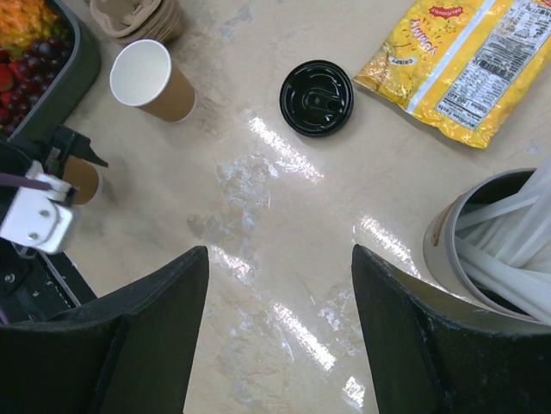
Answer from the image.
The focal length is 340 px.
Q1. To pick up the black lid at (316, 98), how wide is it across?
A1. Around 9 cm, I'd say.

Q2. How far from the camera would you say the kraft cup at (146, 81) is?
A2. 43 cm from the camera.

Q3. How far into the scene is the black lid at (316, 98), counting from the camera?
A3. 43 cm.

